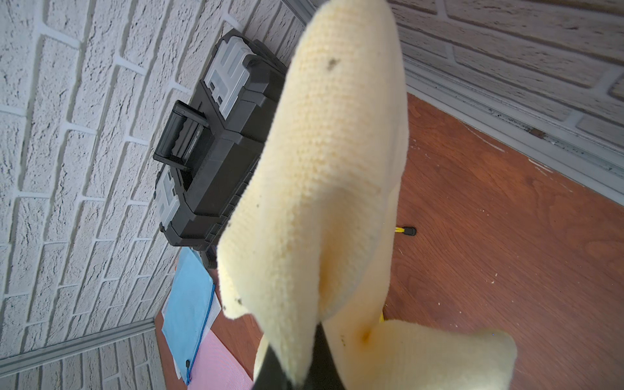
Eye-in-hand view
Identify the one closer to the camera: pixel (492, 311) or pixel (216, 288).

Pixel (492, 311)

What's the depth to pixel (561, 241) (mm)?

234 millimeters

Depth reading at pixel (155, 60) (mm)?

429 millimeters

